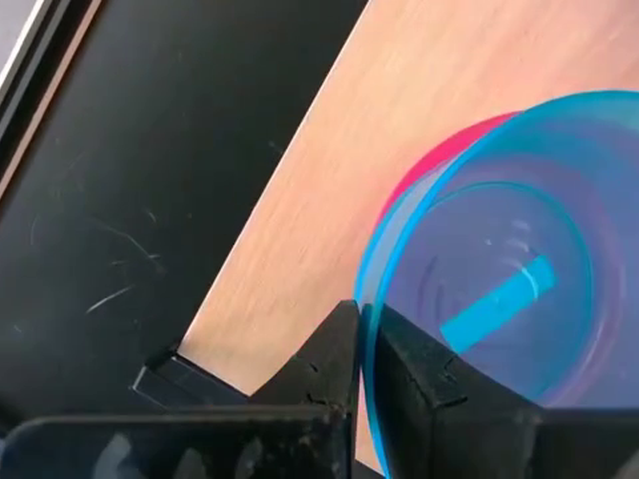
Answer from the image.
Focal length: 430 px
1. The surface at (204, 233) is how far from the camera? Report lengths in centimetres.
34.6 cm
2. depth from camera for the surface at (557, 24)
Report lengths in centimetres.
17.7 cm
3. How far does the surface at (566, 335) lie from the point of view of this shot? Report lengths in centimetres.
14.3 cm
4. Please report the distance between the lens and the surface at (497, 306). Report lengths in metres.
0.140 m
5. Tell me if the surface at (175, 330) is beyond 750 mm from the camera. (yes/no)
no
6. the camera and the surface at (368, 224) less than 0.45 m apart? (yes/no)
yes
